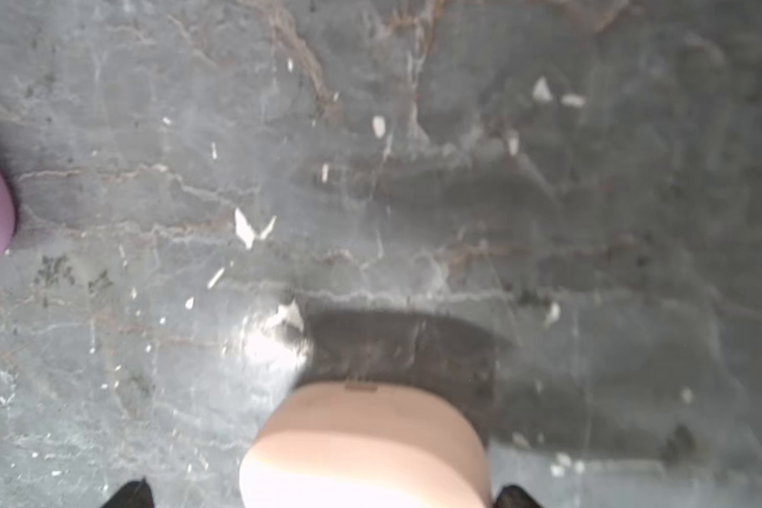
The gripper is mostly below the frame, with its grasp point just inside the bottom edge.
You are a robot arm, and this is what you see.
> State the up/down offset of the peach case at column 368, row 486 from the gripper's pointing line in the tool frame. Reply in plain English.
The peach case at column 368, row 486 is 0.4 in up.
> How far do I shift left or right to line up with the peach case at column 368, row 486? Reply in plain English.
0.3 in to the right.
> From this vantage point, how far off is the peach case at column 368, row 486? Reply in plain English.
Roughly 3.4 in.
